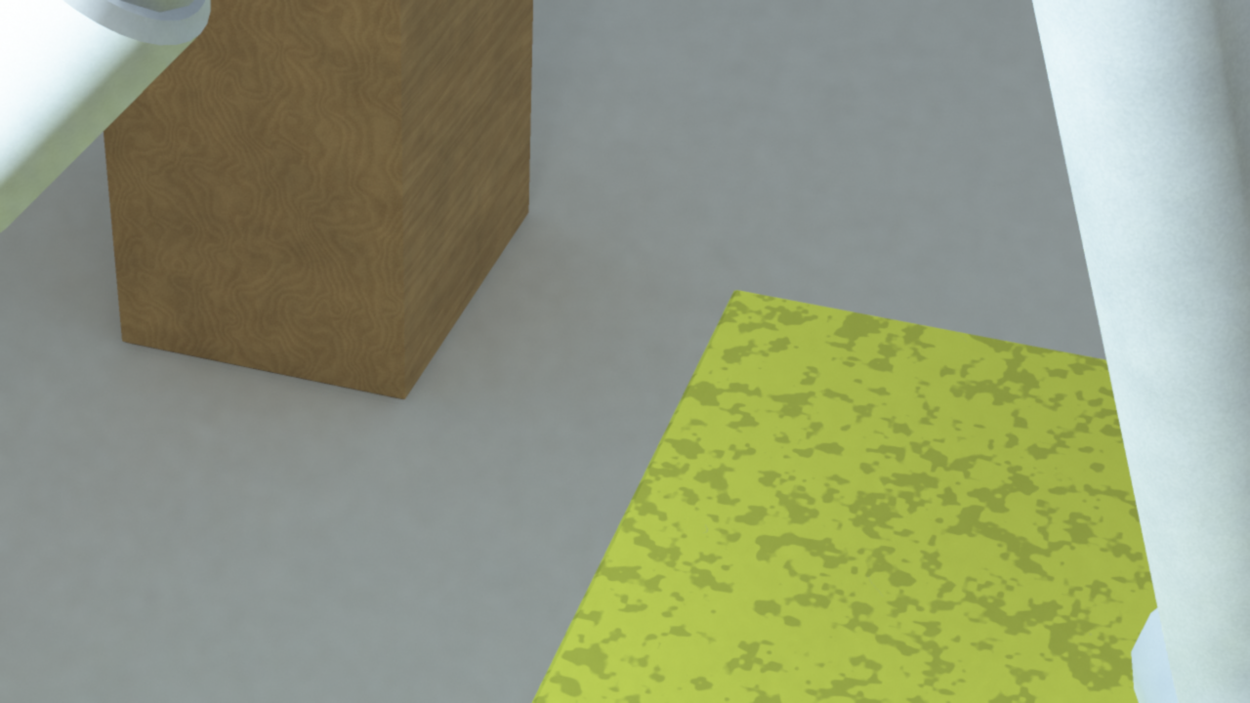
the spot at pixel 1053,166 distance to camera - 3.0 metres
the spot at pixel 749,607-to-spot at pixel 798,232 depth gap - 1.9 metres
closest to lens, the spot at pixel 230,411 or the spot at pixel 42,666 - the spot at pixel 42,666
